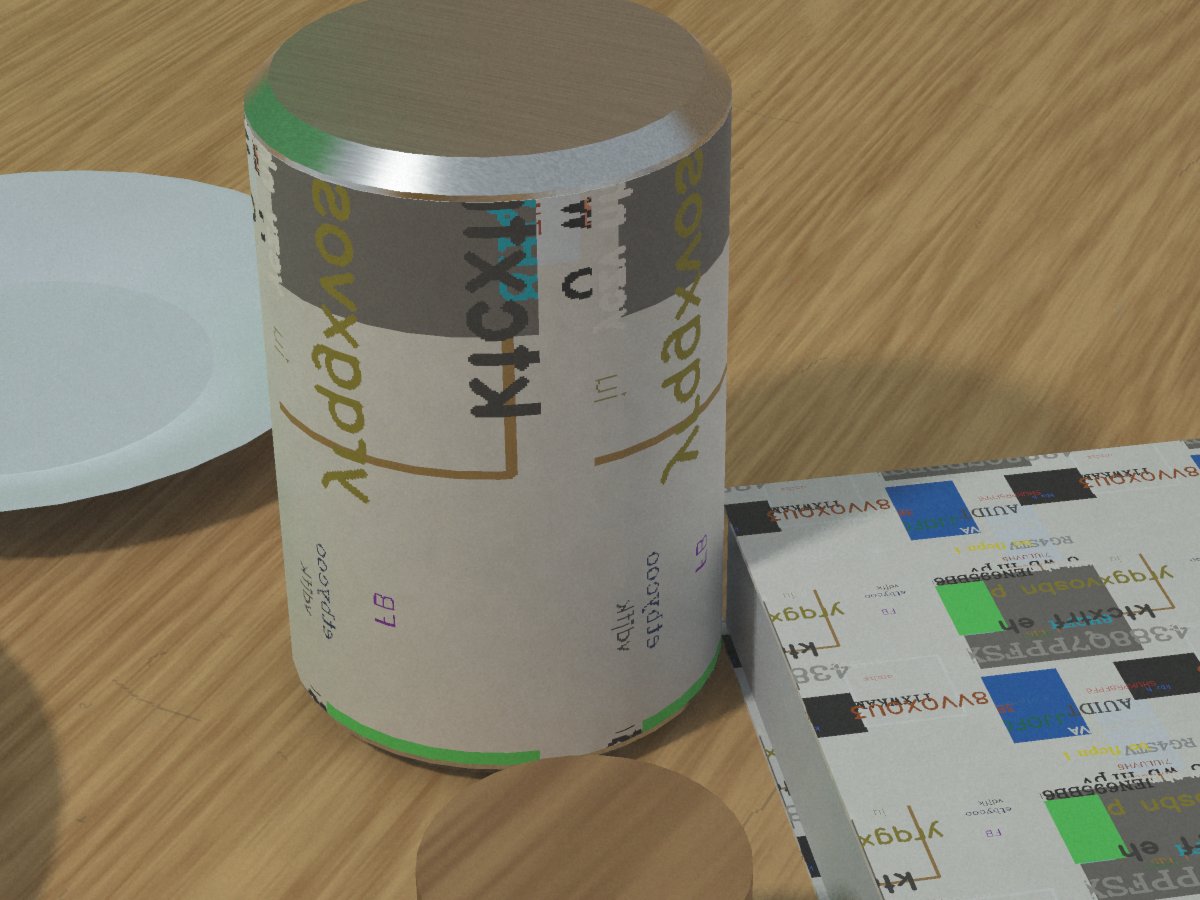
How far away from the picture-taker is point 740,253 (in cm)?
57.1

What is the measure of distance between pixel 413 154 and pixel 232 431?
0.134 metres

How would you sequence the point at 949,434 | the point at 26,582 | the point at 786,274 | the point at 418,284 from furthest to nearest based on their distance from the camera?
the point at 786,274
the point at 949,434
the point at 26,582
the point at 418,284

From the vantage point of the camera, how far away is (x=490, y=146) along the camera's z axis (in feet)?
1.185

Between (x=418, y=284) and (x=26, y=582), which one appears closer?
(x=418, y=284)

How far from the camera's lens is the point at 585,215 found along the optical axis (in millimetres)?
362

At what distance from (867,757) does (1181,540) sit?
0.262 ft

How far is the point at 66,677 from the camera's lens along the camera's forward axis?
1.442 ft

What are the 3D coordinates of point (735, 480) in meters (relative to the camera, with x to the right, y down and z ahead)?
(0.026, 0.006, 0.491)

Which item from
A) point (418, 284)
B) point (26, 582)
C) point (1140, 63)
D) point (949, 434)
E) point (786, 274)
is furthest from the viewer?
point (1140, 63)

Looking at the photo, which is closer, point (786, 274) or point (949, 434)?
point (949, 434)

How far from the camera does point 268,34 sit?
26.84 inches

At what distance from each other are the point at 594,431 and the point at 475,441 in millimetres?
18

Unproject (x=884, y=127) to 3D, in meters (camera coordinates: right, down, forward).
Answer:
(0.070, -0.079, 0.628)

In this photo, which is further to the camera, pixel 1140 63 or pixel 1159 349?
pixel 1140 63

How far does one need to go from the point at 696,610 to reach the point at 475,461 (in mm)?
56

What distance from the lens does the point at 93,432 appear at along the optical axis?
501mm

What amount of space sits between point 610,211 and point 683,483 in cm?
5.4

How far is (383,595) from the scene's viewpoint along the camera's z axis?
39.8 cm

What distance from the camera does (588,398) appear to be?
37.8cm

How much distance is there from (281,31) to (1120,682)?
1.207 feet

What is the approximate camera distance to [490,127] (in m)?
0.367

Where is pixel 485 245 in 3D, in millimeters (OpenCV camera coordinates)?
(-16, -29, 361)
